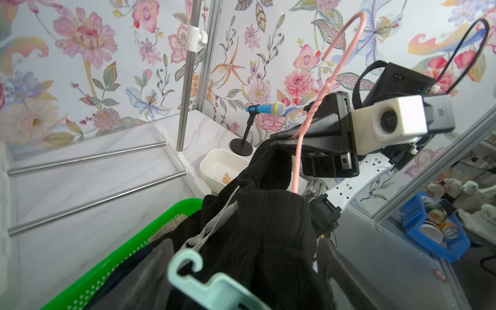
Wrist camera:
Operator: Tell me how to nudge the arm so it's aiming right at the green perforated plastic basket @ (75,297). Use millimeters.
Robot: Slide 249 millimeters left and 205 millimeters down.
Operator: Give the along-axis distance from the fingertip plane to the green perforated plastic basket. Use millimeters.
Robot: Close to 74 millimeters.
